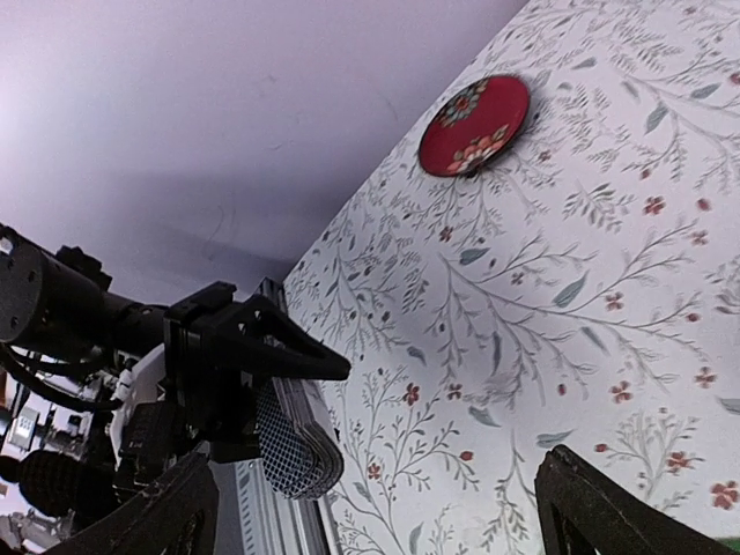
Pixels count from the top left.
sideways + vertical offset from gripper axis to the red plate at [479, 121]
Right by 12.6 centimeters, up by 6.8 centimeters
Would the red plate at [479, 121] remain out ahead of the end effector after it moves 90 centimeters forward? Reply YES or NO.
NO
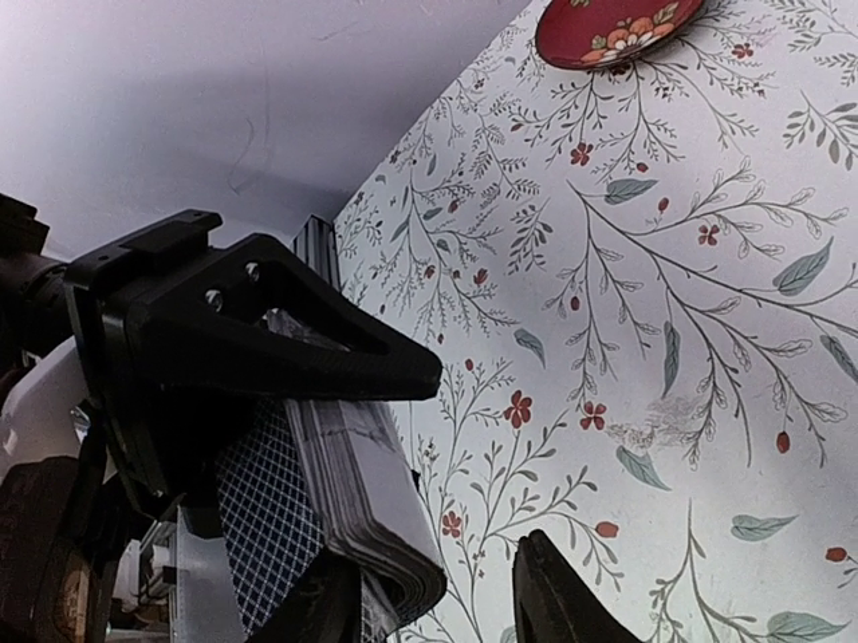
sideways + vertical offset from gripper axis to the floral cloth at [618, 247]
Right by 9.8 centimeters, up by 2.5 centimeters
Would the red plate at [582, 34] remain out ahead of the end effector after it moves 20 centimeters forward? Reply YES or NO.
YES
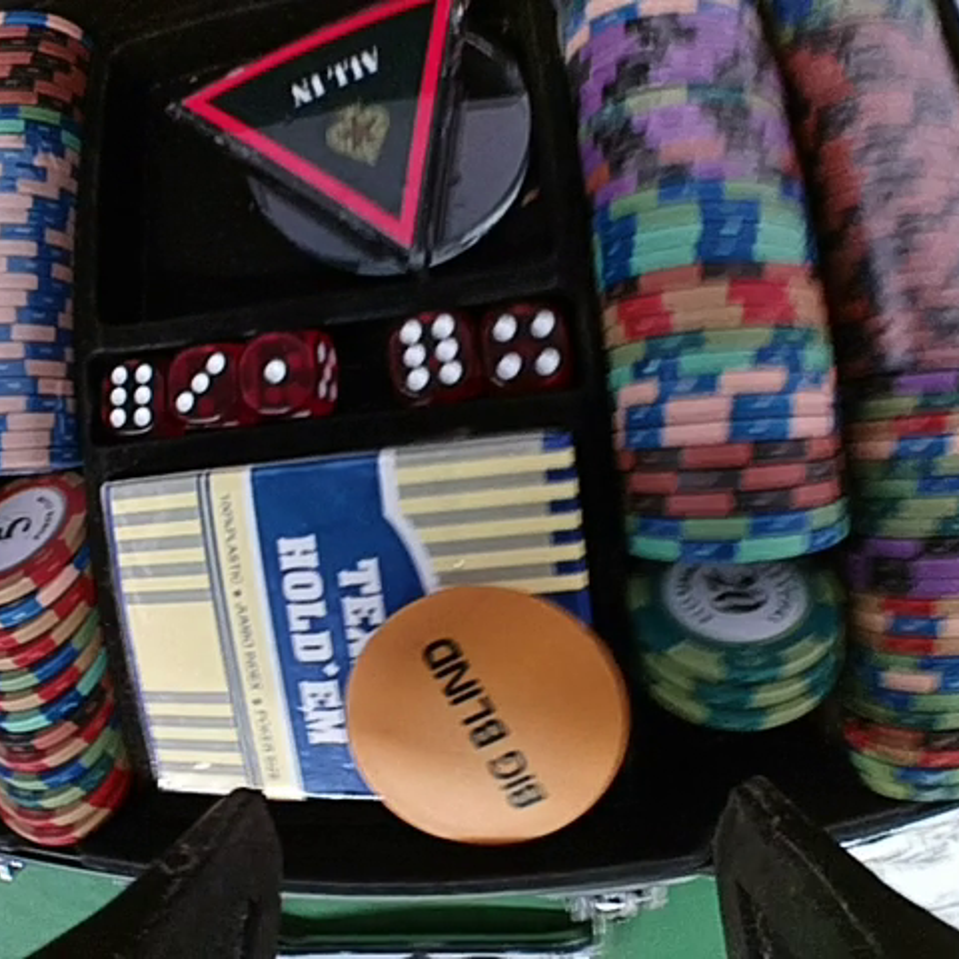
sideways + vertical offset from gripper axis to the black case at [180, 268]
Left by 7.0 centimeters, up by 7.1 centimeters
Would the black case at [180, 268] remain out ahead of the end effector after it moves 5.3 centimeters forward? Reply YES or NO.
YES
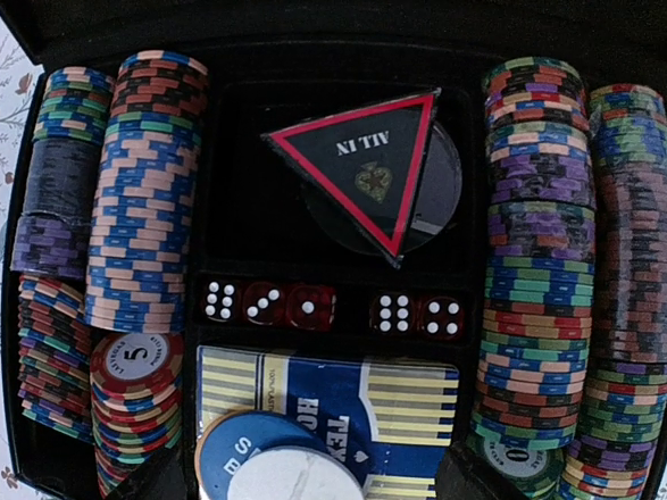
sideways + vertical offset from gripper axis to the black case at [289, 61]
Left by 0.7 centimeters, up by 10.2 centimeters
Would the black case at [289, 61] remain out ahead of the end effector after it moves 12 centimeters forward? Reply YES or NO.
NO
